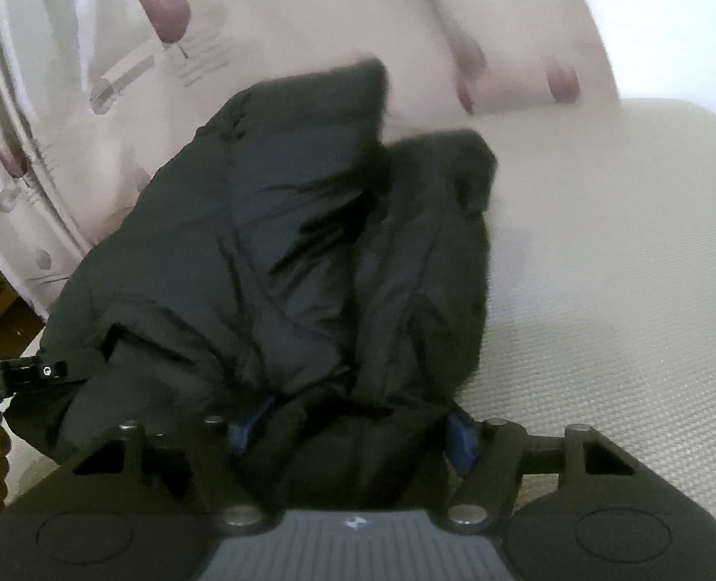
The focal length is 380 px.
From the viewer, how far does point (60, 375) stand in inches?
4.90

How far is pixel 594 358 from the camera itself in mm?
149

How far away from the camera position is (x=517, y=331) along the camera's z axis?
0.180 m

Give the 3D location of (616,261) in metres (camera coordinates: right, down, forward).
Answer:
(0.157, -0.020, 0.193)

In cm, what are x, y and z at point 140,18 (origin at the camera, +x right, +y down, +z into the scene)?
(-38.8, -50.3, 47.5)

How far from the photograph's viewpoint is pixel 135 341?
0.459 feet

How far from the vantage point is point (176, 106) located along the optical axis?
59.1cm

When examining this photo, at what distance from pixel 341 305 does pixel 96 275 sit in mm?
127

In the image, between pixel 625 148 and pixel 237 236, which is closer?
pixel 237 236

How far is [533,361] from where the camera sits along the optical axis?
16.1 centimetres

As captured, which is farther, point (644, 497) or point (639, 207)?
point (639, 207)

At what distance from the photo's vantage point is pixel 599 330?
16.0cm

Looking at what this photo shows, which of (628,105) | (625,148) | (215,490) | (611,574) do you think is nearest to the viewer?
(611,574)

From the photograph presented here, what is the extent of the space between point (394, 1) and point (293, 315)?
533 millimetres

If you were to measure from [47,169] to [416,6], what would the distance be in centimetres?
78.8

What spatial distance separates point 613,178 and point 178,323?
341mm

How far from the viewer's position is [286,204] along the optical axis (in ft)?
0.547

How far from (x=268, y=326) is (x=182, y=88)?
62.9 centimetres

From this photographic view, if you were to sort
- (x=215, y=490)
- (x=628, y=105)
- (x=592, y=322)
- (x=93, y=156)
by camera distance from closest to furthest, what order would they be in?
(x=215, y=490)
(x=592, y=322)
(x=628, y=105)
(x=93, y=156)

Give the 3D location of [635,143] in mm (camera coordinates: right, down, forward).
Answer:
(303, -166, 314)

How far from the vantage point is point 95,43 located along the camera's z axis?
0.500 metres

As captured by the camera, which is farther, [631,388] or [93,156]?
[93,156]

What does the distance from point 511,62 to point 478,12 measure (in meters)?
0.091
